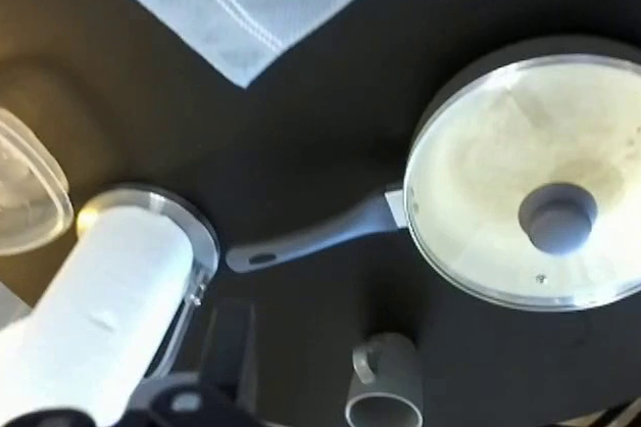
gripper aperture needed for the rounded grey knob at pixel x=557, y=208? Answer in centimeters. 5.9
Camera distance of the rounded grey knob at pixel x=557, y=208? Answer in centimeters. 61.6
